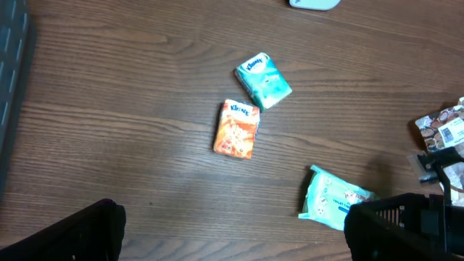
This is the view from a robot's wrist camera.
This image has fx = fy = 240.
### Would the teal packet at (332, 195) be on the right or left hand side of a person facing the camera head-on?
left

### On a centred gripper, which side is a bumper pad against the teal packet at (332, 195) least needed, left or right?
left

